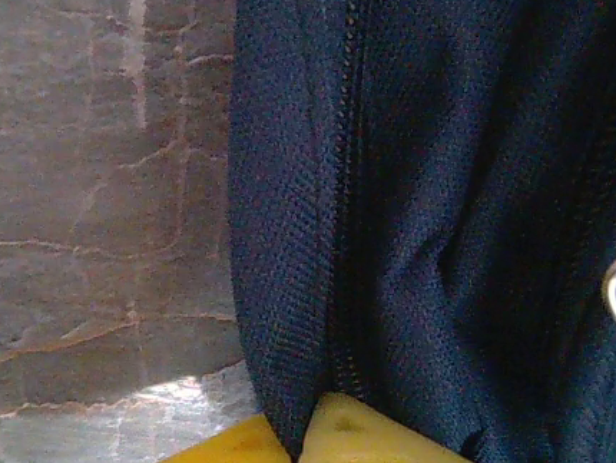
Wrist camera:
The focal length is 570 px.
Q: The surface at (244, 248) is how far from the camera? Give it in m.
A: 0.082
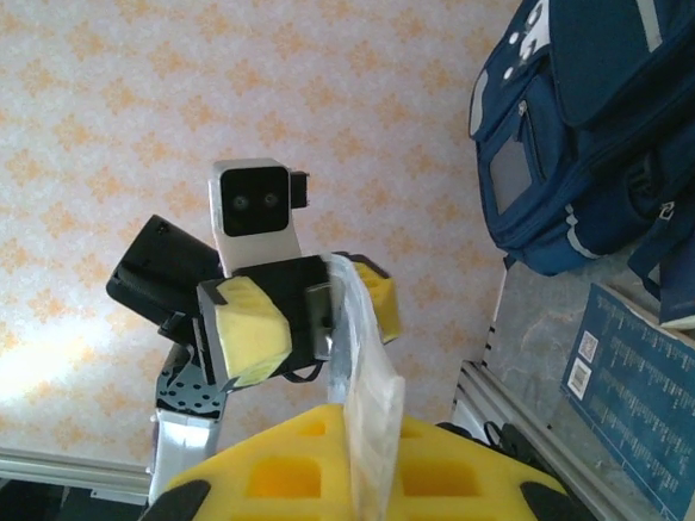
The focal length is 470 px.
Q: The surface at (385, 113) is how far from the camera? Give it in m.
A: 0.769
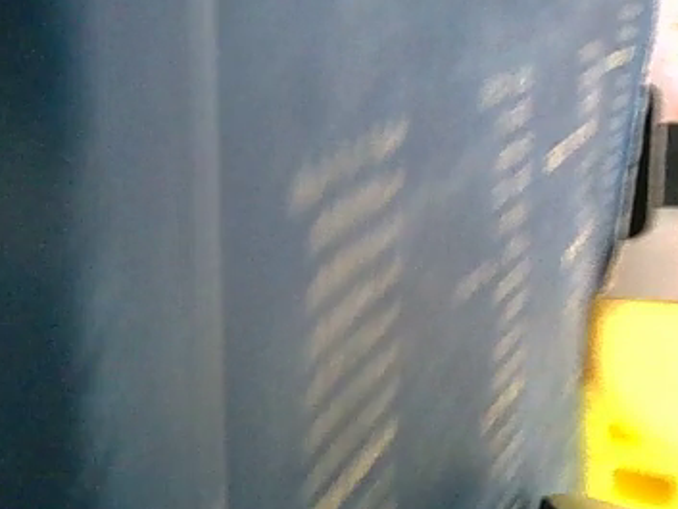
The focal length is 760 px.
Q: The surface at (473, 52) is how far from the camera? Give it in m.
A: 0.067
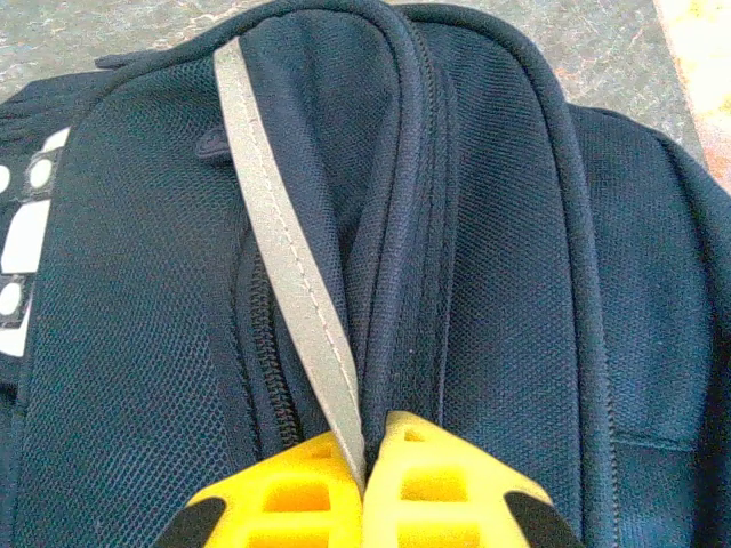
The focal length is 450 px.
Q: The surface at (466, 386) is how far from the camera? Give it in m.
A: 0.105
